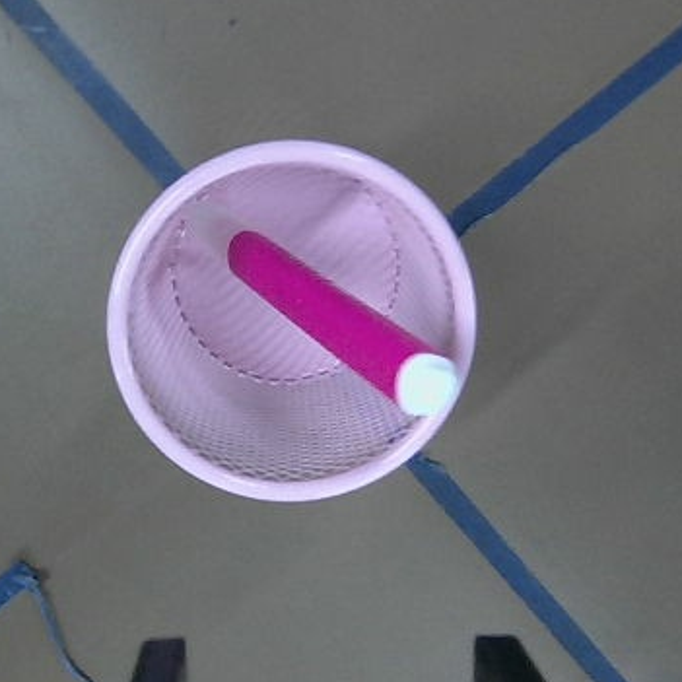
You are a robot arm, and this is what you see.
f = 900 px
### Estimate how far from the lens the cup at column 222, row 449 is. (Unit: centimetres) A rough figure will do.
25 cm.

### What gripper opening do I need for the cup at column 222, row 449 in centimetres? A rough figure will do.
I'd say 9 cm.

